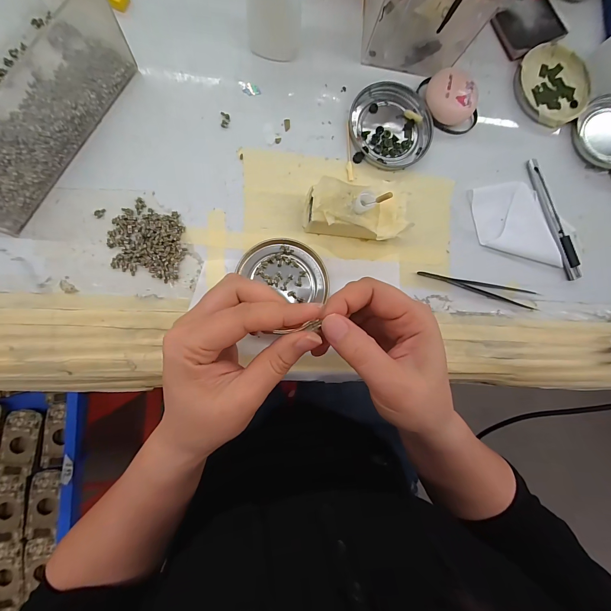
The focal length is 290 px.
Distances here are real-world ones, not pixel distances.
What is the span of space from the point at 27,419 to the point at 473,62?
0.761 metres

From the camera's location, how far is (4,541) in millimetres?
449

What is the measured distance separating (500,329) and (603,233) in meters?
0.160

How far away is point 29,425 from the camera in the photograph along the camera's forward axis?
46.5 cm

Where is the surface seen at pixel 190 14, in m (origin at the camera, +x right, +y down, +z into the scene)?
(-0.102, -0.259, 0.262)

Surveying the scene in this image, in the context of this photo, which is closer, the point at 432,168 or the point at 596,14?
the point at 432,168

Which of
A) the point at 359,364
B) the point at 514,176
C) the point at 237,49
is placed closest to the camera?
the point at 359,364

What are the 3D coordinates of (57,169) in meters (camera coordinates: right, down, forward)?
(-0.196, -0.108, 0.233)

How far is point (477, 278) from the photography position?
0.933ft

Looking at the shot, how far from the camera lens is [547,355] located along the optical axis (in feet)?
0.915

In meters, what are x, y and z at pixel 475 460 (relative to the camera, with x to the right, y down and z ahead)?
(0.139, 0.126, 0.240)

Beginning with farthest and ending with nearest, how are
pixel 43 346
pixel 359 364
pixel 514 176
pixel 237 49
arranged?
pixel 514 176
pixel 237 49
pixel 43 346
pixel 359 364

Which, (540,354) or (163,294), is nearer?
(163,294)

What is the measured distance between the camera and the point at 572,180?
0.990ft

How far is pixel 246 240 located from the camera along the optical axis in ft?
0.838

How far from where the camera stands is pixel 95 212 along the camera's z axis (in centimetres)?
23.8

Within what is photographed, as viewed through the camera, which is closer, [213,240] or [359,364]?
[359,364]

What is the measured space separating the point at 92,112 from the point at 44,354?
194mm

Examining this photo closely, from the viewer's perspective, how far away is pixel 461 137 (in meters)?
0.292

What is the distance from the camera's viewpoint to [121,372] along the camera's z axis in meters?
0.235

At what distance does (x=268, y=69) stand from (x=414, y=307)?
253 mm

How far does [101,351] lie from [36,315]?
5.5 centimetres

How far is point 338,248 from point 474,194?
5.78 inches
